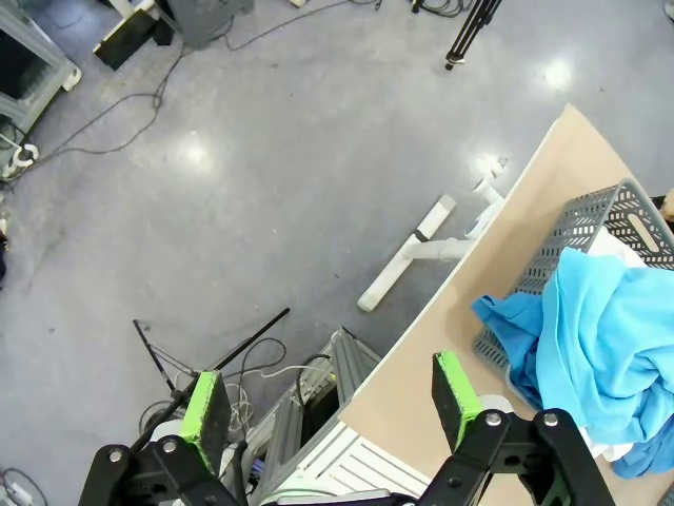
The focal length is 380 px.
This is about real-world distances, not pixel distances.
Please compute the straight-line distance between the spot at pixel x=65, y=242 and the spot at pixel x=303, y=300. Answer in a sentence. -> I get 1.02 m.
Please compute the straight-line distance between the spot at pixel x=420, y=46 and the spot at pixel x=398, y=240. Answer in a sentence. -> I get 0.80 m.
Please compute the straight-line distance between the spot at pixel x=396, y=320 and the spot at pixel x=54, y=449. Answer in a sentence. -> I get 1.75 m.
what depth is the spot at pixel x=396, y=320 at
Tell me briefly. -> Roughly 1.37 m from the viewpoint.
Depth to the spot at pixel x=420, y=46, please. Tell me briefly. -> Close to 1.37 m.
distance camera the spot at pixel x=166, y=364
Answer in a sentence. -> That's 1.32 m.
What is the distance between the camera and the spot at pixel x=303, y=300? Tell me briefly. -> 1.35 m, roughly.
